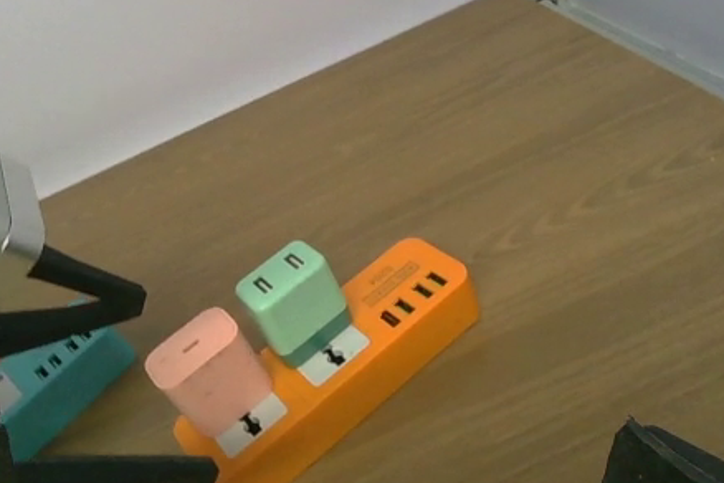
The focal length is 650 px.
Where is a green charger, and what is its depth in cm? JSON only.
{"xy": [293, 296], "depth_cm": 28.4}
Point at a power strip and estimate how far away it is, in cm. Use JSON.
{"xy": [414, 301], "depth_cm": 31.0}
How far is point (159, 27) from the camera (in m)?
0.559
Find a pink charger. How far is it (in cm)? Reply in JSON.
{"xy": [204, 366], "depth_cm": 27.0}
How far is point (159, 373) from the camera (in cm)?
27.5
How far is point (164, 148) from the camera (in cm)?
58.0
